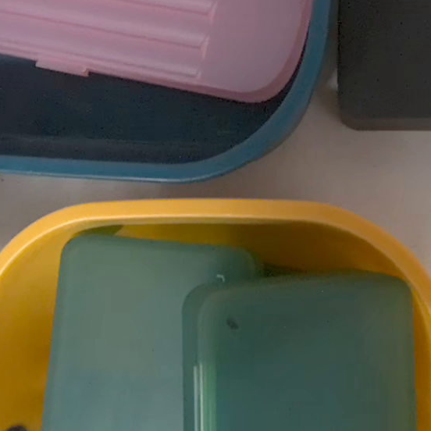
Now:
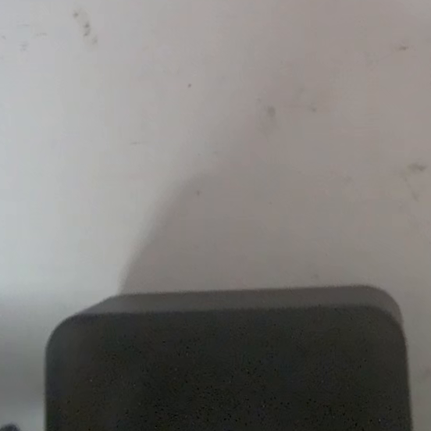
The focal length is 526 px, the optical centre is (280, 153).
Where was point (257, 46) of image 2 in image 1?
out of view
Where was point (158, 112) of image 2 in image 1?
out of view
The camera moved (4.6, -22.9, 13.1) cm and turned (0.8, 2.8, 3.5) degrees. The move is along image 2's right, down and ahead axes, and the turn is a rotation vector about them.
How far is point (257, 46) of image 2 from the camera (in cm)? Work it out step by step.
Same point in image 1: out of view, so can't triangulate
Depth by eye: about 12.8 cm
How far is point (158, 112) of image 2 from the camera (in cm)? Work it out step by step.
Same point in image 1: out of view, so can't triangulate
Depth by eye: about 12.9 cm
